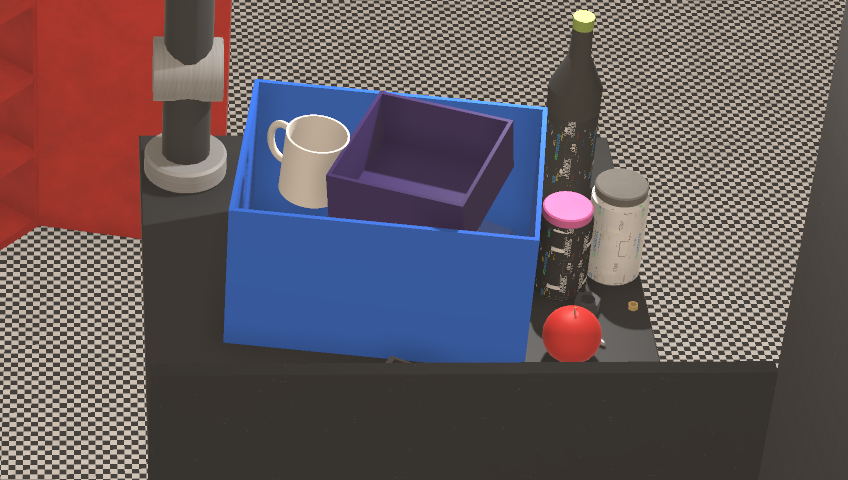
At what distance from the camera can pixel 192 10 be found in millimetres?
4077

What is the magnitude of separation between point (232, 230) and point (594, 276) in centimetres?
55.2

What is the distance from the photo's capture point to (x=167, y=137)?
4.213 meters

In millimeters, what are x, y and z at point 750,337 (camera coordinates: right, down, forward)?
(569, 170, 5238)

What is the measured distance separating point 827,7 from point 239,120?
127.8 cm

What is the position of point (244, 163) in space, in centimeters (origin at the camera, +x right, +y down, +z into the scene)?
(-23.6, -10.1, 395.6)

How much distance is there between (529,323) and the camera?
154.54 inches

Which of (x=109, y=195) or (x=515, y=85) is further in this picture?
(x=515, y=85)

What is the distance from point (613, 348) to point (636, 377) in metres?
0.655

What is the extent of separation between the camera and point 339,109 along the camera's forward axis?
13.445 ft

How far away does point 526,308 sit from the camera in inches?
153.96

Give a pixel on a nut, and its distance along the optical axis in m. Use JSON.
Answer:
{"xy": [588, 301], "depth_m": 4.097}

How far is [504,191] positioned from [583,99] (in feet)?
0.551

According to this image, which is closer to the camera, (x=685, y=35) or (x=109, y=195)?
(x=109, y=195)

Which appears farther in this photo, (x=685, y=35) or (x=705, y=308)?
(x=685, y=35)

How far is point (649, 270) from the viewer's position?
536.9 cm

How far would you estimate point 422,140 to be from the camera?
405.5 cm

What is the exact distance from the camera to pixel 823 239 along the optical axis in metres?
4.451
